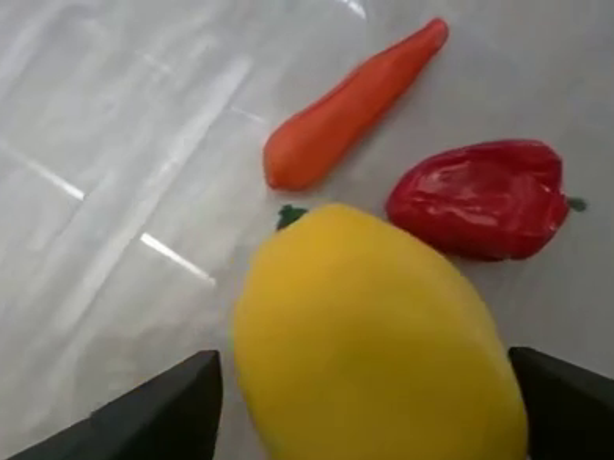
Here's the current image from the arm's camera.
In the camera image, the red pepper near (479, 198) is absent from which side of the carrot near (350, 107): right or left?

left

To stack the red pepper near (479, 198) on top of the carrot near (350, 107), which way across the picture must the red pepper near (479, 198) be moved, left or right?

left

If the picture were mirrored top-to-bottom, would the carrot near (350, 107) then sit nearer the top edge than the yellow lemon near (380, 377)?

no

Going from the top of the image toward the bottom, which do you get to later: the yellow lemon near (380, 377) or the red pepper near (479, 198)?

the yellow lemon

